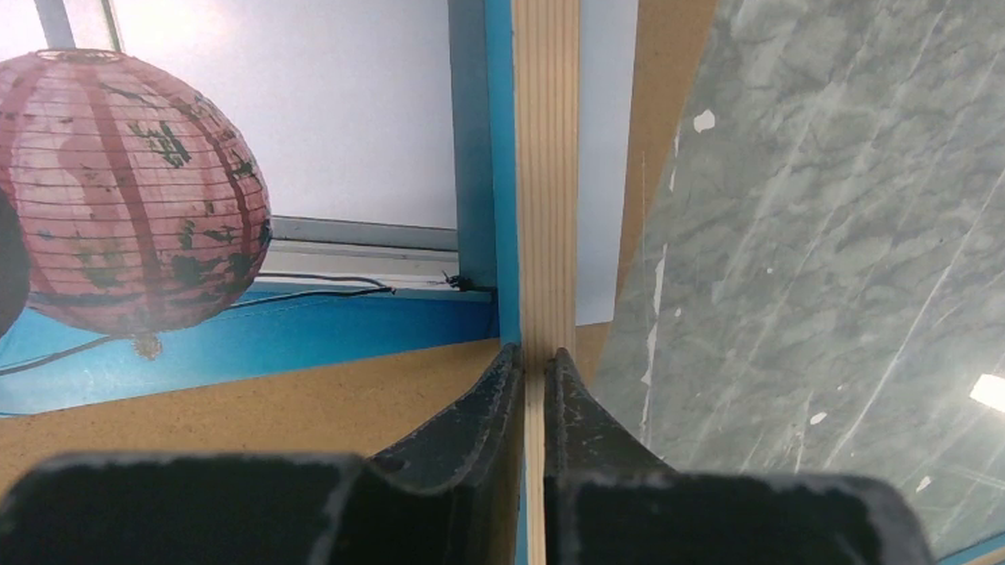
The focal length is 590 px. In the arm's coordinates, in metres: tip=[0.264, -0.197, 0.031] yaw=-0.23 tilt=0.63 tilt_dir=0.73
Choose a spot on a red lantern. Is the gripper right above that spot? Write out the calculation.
Red lantern: pixel (123, 164)
Spot straight below the gripper: (514, 327)
Offset right in the image ≈ -0.083 m
Offset up in the image ≈ 0.050 m
Image right, in the arm's axes = (cos(yaw), sin(yaw)) = (cos(-0.23), sin(-0.23)) = (0.974, -0.228)
Image up, in the arm's axes = (-sin(yaw), cos(yaw)) = (0.228, 0.974)
Move = offset right × image right + offset up × image up = -0.083 × (0.974, -0.228) + 0.050 × (0.228, 0.974) = (-0.069, 0.068) m
Goal = tip + move = (0.264, -0.197) + (-0.069, 0.068) = (0.195, -0.129) m
Length of the move = √((-0.069)² + 0.068²) = 0.097 m
Lined up (within 0.02 m)? 0.097 ≥ 0.02, so no
